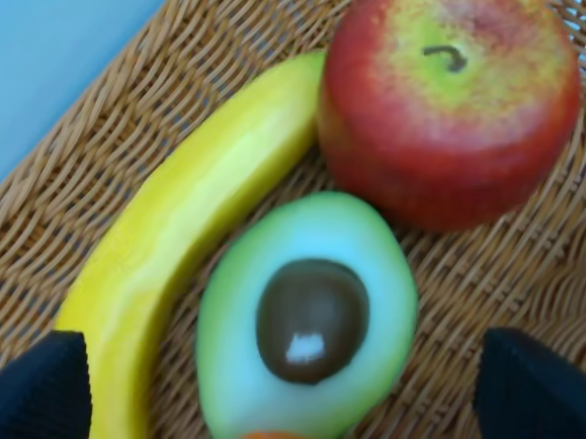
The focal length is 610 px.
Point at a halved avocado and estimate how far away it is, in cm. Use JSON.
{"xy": [309, 317], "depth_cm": 16.1}
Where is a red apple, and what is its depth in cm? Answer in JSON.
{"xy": [448, 89], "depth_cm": 16.2}
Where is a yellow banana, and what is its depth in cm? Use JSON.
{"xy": [191, 216], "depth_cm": 19.4}
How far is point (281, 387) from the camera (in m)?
0.163
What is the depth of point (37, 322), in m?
0.217
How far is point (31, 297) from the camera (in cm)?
21.5
